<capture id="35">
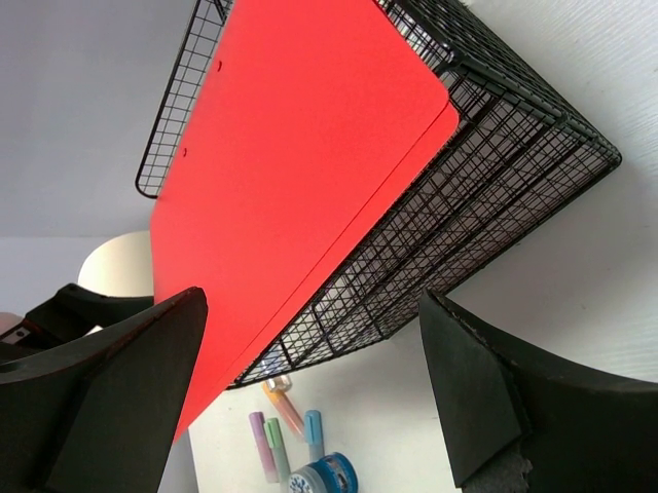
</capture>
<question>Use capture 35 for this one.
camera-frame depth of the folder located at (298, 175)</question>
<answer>0.196 m</answer>
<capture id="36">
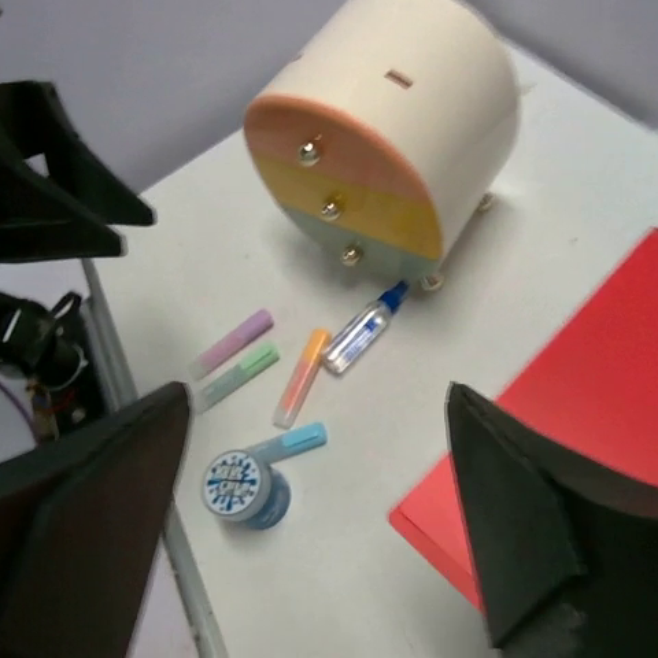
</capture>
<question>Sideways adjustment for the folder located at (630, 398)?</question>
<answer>0.150 m right</answer>
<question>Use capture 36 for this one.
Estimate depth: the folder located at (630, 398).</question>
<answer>0.266 m</answer>
